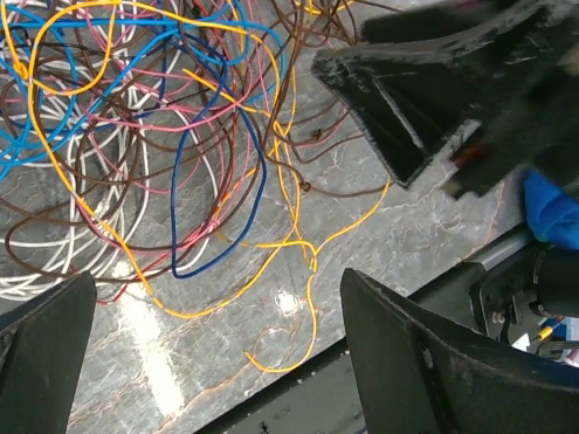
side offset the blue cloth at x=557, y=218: right: 30.8 cm
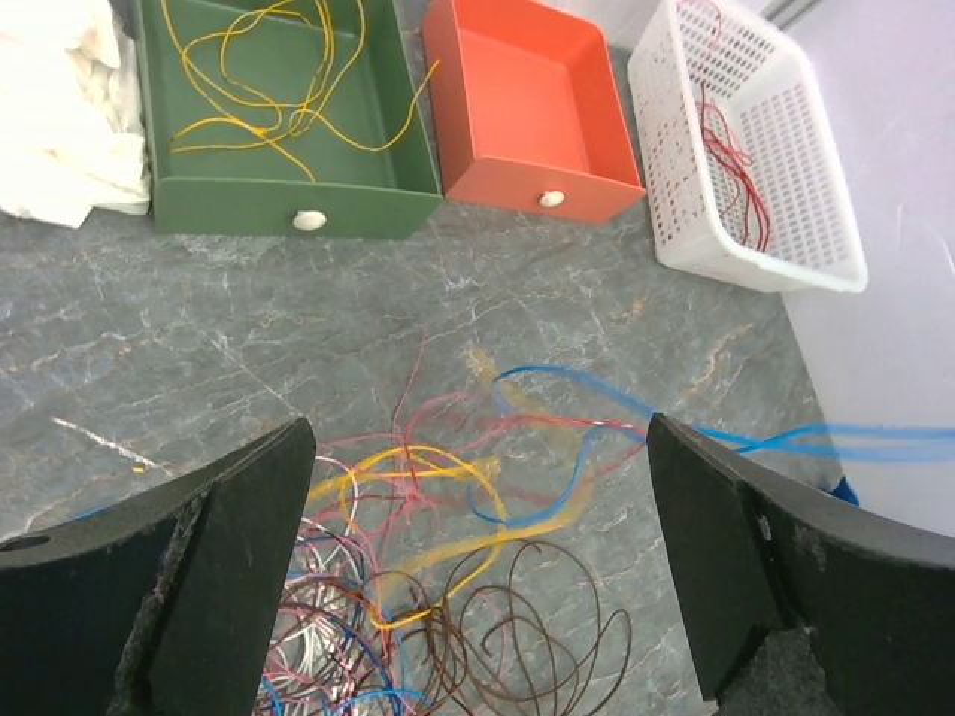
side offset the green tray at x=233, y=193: left: 15.1 cm
